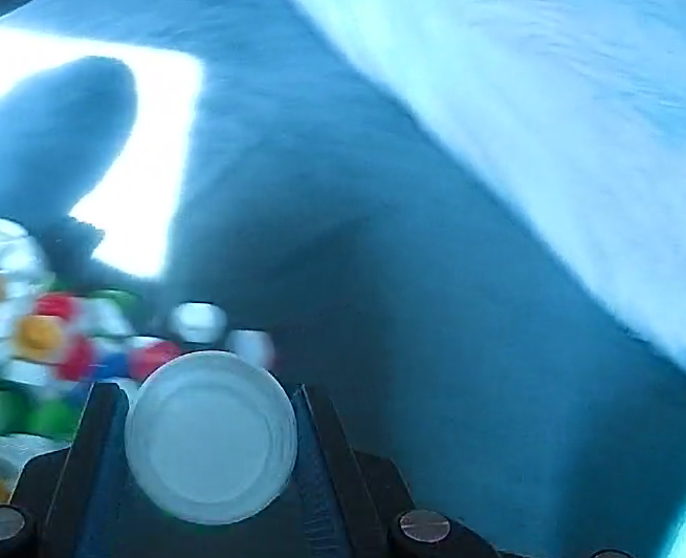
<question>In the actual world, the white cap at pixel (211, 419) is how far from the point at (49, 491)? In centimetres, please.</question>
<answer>3</answer>
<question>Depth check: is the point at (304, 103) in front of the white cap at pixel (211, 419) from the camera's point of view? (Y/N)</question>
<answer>N</answer>
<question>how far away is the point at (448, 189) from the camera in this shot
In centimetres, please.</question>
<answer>66</answer>
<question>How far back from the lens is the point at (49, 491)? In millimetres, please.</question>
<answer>86</answer>
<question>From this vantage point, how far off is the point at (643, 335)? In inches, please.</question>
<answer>21</answer>
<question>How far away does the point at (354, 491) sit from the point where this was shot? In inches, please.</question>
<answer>4</answer>
